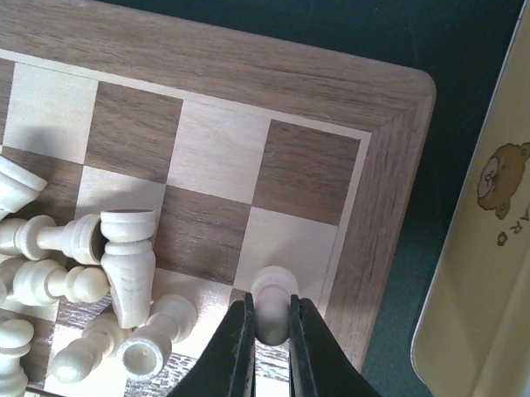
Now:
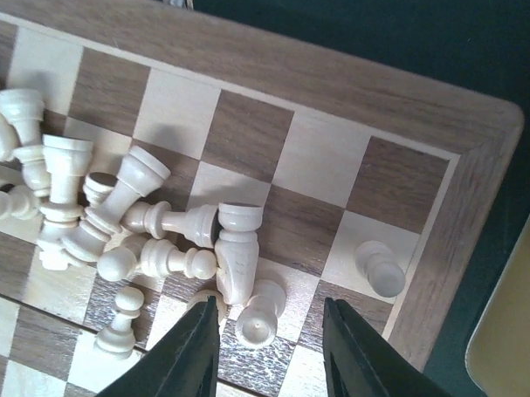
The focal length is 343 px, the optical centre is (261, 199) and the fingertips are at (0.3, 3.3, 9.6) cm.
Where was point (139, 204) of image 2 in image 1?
[9, 222]
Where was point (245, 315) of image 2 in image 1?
[130, 341]
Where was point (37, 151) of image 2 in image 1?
out of view
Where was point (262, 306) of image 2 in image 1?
[152, 329]
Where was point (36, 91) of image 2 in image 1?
out of view
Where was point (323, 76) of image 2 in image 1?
[211, 57]
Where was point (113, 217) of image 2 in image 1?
out of view
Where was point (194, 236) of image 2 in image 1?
[72, 252]
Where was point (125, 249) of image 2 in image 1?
out of view
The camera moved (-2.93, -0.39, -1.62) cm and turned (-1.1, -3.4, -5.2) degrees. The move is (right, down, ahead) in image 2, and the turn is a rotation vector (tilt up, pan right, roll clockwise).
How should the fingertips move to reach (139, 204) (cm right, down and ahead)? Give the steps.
Match in image 1: (9, 222)
Lens distortion: small
Without the rotation = (9, 222) rotated by (1.1, 3.4, 5.2) degrees = (38, 194)
Parallax in x = 38 - 139 = -101 px
Pixels from centre = 38 - 261 = -223 px
Depth = (focal length · move right - pixels from centre · move ahead) / parallax = (343 · (-2.93) - (-223) · (-1.62)) / (-101) = (-1004.99 - 361.26) / (-101) = -1366.25 / (-101) = 13.5 cm
Right of the camera = (x - centre x) · depth / focal length = (139 - 261) · 13.5 / 343 = -4.8 cm
Down from the camera = (y - centre y) · depth / focal length = (204 - 199) · 13.5 / 343 = 0.2 cm
From the fingertips = (right, down, depth) - fingertips = (-4.8, 0.2, 13.5) - (0.3, 3.3, 9.6) = (-5.1, -3.1, 3.9) cm
If I closed now, would that point be between the fingertips? no
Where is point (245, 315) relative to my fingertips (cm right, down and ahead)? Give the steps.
Match in image 1: (130, 341)
Lens distortion: small
Without the rotation = (130, 341) rotated by (1.1, 3.4, 5.2) degrees = (142, 319)
Parallax in x = 142 - 245 = -103 px
Pixels from centre = 142 - 261 = -119 px
Depth = (focal length · move right - pixels from centre · move ahead) / parallax = (343 · (-2.93) - (-119) · (-1.62)) / (-103) = (-1004.99 - 192.78) / (-103) = -1197.77 / (-103) = 11.6 cm
Right of the camera = (x - centre x) · depth / focal length = (245 - 261) · 11.6 / 343 = -0.5 cm
Down from the camera = (y - centre y) · depth / focal length = (315 - 199) · 11.6 / 343 = 3.9 cm
From the fingertips = (right, down, depth) - fingertips = (-0.5, 3.9, 11.6) - (0.3, 3.3, 9.6) = (-0.8, 0.6, 2.0) cm
If I closed now, would that point be between the fingertips? no
